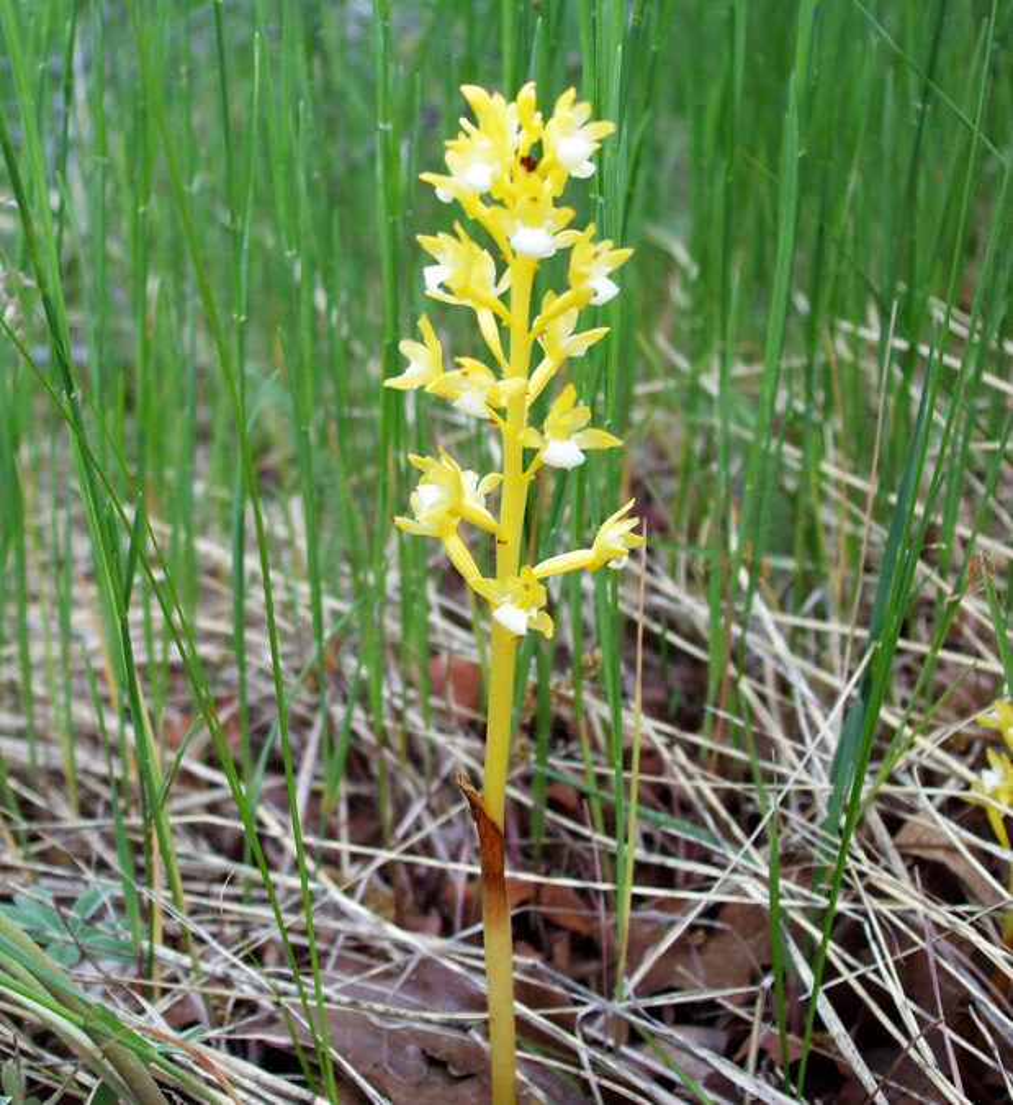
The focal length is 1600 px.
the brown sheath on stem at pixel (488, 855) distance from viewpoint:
267 mm
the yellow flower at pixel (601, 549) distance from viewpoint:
257 mm
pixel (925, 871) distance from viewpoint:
350 mm
